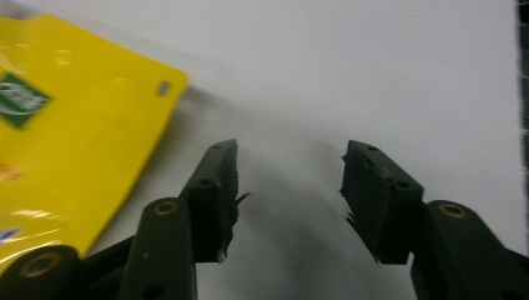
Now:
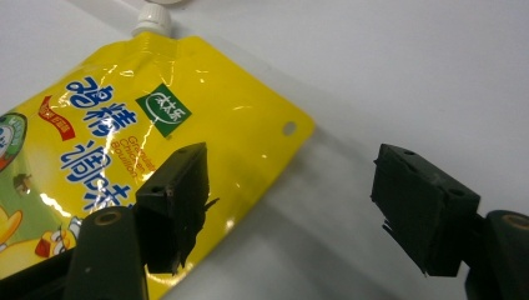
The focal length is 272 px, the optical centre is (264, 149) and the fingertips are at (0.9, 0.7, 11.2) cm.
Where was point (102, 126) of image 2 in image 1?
out of view
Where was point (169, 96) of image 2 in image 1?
[24, 85]
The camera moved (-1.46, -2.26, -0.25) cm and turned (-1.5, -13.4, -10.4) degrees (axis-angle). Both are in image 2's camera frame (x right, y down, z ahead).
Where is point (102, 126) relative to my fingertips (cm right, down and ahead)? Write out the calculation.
In image 1: out of view, so can't triangulate
Depth by eye ≈ 14.2 cm
Right of the camera = (x - centre x) * depth / focal length = (102 - 264) * 14.2 / 272 = -8.5 cm
Down from the camera = (y - centre y) * depth / focal length = (126 - 149) * 14.2 / 272 = -1.2 cm
From the fingertips = (right, down, depth) - fingertips = (-8.5, -1.2, 14.2) - (0.9, 0.7, 11.2) = (-9.4, -1.9, 3.0) cm
If I closed now, would that point be between the fingertips? no
